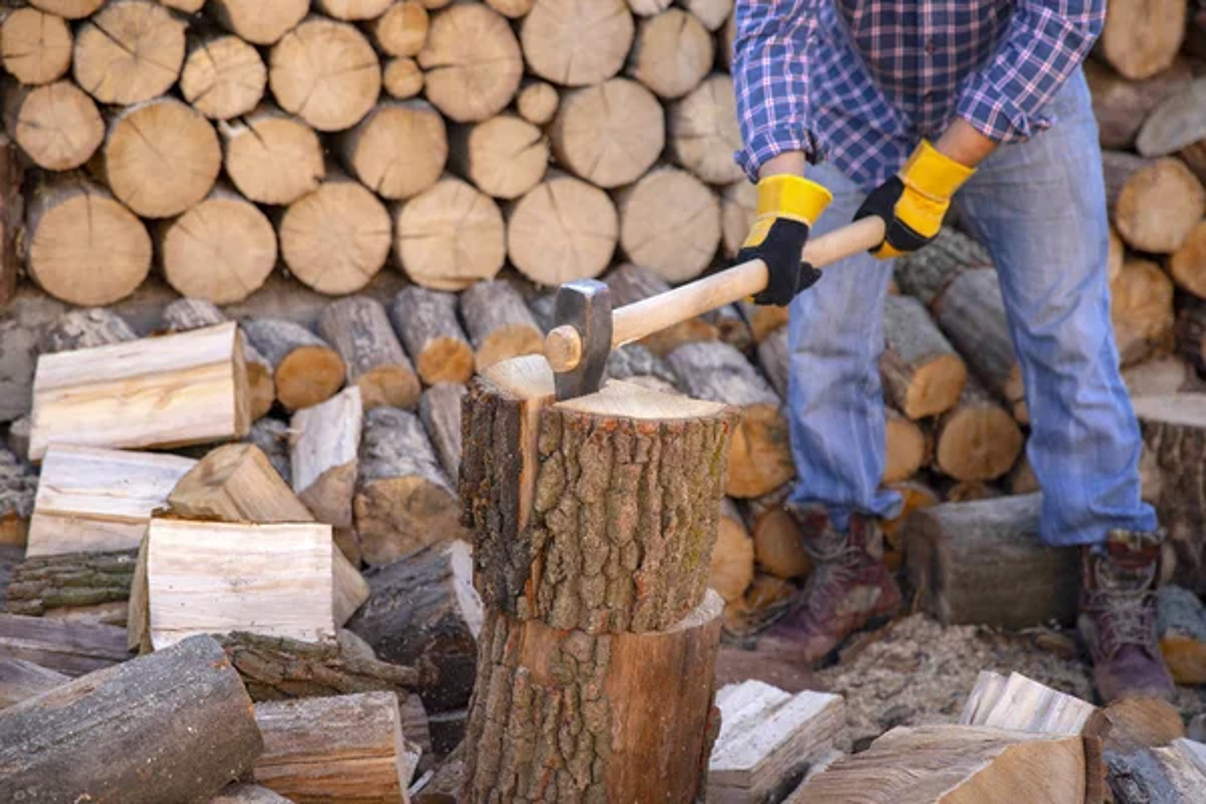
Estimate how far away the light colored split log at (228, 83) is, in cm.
714.8
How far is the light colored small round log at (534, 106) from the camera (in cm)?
773.8
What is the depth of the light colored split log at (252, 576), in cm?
537.5
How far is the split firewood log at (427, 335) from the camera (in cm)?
746.1
